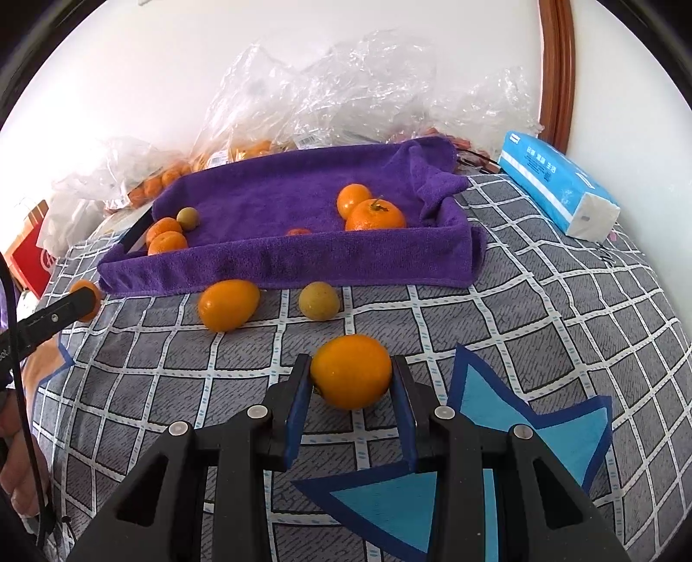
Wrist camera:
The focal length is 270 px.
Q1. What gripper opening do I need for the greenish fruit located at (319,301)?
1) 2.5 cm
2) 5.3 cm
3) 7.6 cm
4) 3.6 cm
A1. 1) 2.5 cm

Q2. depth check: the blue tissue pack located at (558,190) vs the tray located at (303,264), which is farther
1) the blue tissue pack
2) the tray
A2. 1) the blue tissue pack

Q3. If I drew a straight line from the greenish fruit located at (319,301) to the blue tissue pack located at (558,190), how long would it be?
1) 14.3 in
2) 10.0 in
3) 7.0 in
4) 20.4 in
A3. 2) 10.0 in

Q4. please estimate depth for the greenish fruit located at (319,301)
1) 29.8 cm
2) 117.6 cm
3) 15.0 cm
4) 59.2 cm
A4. 3) 15.0 cm

